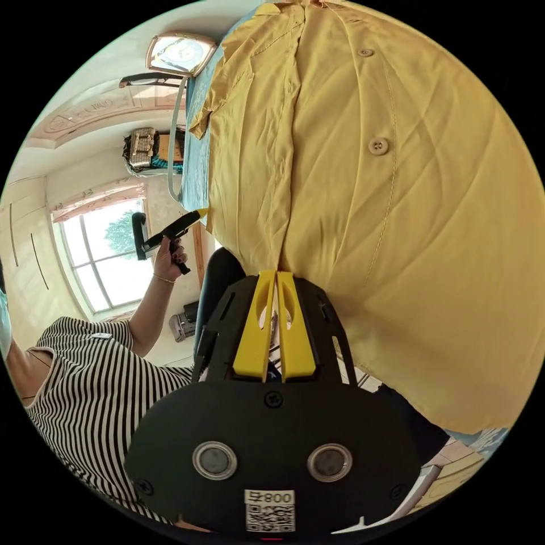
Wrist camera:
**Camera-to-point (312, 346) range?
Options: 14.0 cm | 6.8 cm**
6.8 cm

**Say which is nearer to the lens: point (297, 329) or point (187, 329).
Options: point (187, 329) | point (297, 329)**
point (297, 329)

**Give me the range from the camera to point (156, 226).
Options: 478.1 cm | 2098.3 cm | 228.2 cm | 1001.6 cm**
228.2 cm

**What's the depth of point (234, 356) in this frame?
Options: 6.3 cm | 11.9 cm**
6.3 cm

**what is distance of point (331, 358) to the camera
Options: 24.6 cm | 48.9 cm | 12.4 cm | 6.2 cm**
6.2 cm

